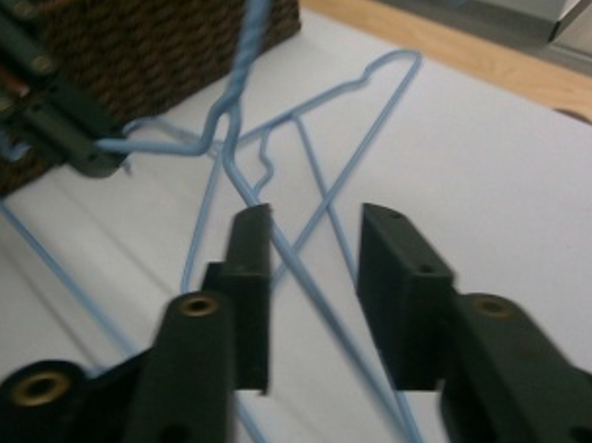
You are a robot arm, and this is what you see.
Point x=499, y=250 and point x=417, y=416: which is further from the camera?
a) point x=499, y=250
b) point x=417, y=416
a

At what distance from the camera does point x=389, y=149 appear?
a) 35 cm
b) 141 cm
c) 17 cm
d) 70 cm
a

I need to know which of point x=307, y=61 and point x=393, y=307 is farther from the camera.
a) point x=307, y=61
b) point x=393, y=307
a

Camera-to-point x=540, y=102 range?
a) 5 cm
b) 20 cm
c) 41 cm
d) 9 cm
c

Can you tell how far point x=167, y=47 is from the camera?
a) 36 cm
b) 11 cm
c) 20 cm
a

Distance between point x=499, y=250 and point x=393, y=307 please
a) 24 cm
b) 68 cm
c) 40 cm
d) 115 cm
a

